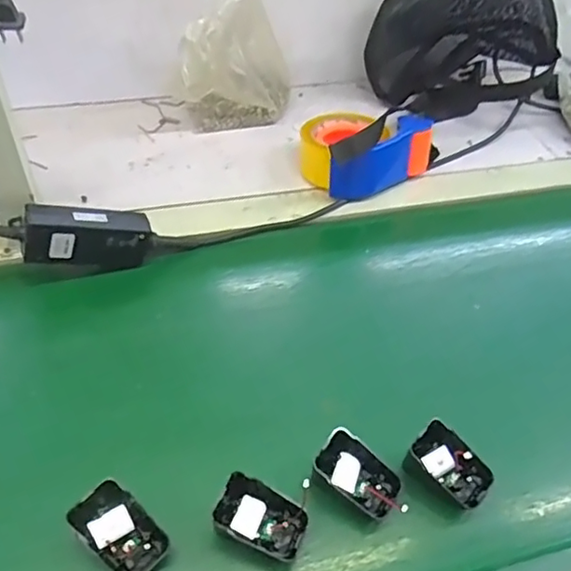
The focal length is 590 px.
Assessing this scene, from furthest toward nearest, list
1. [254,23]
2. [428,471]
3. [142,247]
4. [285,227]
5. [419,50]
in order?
[419,50], [254,23], [285,227], [142,247], [428,471]

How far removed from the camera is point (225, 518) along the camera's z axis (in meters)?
0.424

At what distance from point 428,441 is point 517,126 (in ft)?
1.848

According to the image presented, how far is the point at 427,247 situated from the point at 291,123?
25.7cm

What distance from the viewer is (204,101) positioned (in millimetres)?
794

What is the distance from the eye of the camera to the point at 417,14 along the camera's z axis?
805 mm

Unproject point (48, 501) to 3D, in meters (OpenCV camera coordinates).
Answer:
(-0.194, 0.177, 0.474)

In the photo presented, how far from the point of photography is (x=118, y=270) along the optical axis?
60.5 cm

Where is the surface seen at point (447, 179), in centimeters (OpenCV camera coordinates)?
(20.3, -13.2, 74.7)

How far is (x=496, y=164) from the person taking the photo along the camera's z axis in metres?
0.783

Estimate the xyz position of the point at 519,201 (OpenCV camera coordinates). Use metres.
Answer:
(0.280, -0.100, 0.712)

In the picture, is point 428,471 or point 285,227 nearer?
point 428,471

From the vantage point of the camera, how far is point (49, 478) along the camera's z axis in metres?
0.482

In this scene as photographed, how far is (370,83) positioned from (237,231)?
1.135 ft

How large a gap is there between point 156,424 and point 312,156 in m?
0.361

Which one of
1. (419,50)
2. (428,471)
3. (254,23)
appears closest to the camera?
(428,471)

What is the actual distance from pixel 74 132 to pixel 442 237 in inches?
18.75

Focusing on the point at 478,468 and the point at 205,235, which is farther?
the point at 205,235

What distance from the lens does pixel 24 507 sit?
46.3 cm

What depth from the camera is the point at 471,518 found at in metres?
0.450

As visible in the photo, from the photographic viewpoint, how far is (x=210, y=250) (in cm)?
63.9

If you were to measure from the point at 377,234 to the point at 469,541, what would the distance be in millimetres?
345

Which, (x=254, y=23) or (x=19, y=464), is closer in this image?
(x=19, y=464)
